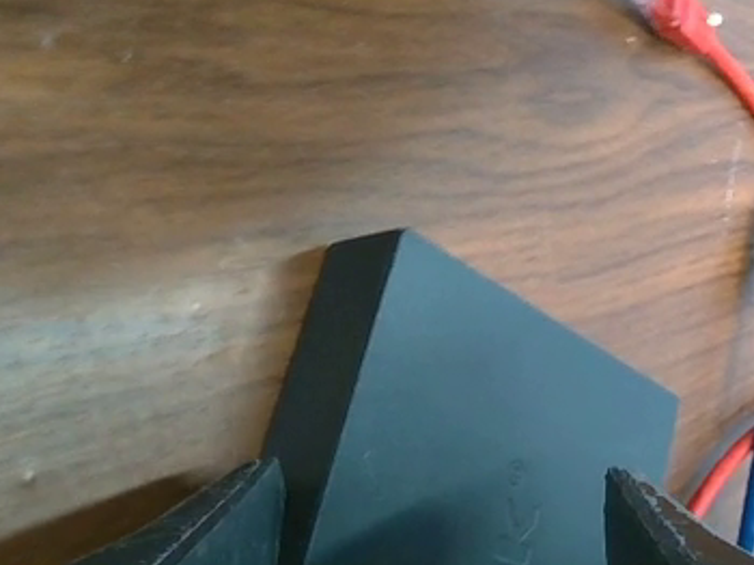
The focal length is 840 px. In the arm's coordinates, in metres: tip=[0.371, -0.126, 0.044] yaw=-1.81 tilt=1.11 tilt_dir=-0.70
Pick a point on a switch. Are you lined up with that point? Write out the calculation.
Switch: pixel (455, 557)
Where the gripper would land if lowered vertically: (409, 481)
Error right in the image ≈ 0.012 m
Error up in the image ≈ -0.015 m
Image right, in the arm's axes = (cos(yaw), sin(yaw)) = (cos(-1.81), sin(-1.81)) = (-0.237, -0.972)
Image up, in the arm's axes = (-sin(yaw), cos(yaw)) = (0.972, -0.237)
Move = error right × image right + error up × image up = 0.012 × (-0.237, -0.972) + (-0.015) × (0.972, -0.237) = (-0.017, -0.008) m
New position = tip + move = (0.371, -0.126) + (-0.017, -0.008) = (0.354, -0.134) m
Length of the move = √((-0.017)² + (-0.008)²) = 0.019 m
Lined up (within 0.02 m)? 0.019 < 0.02, so yes
